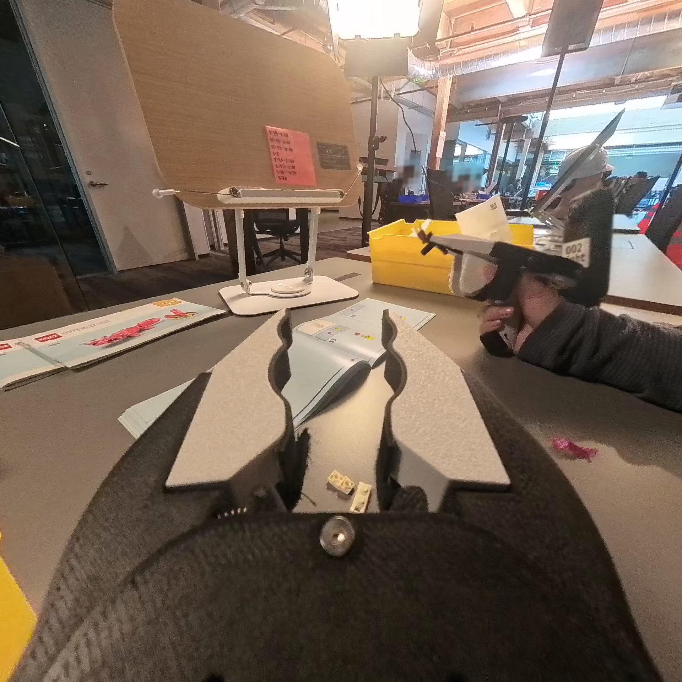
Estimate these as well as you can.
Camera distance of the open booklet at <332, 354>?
about 11.5 in
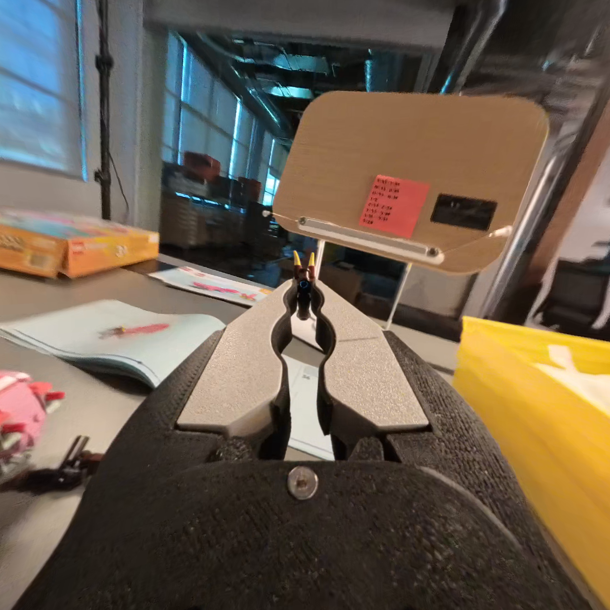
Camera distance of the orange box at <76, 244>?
about 15.2 in
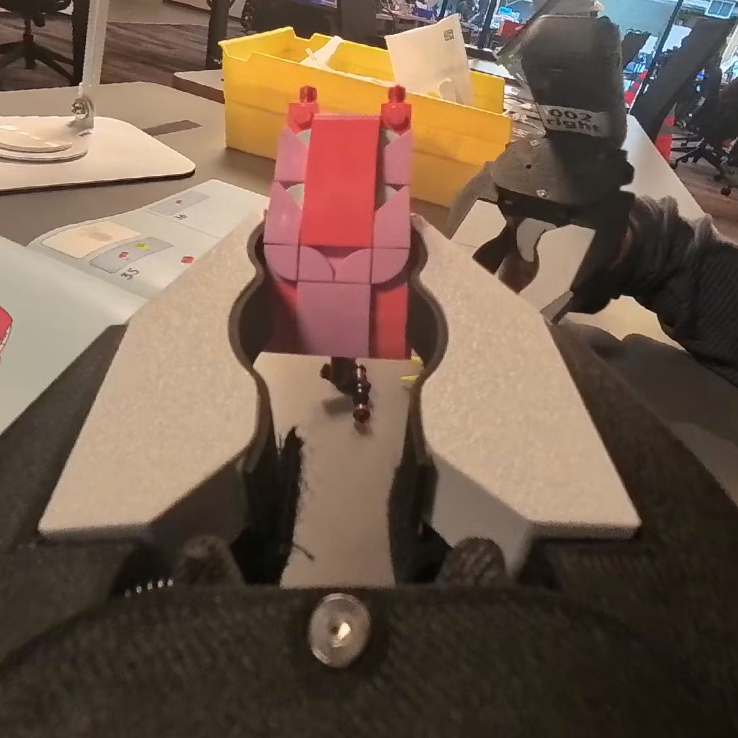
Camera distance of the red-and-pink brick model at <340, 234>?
about 4.4 in
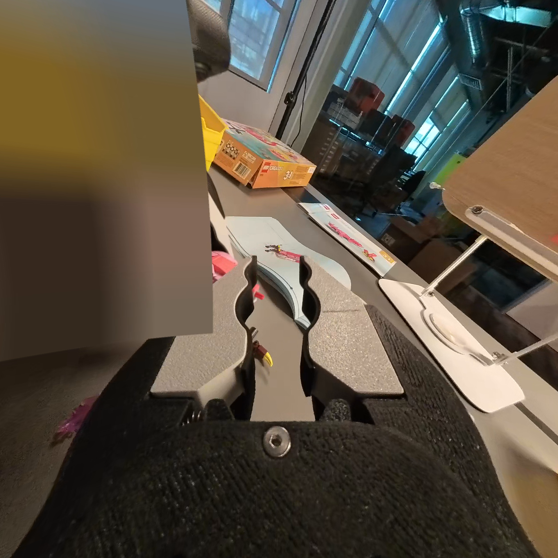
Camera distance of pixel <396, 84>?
about 170.2 in
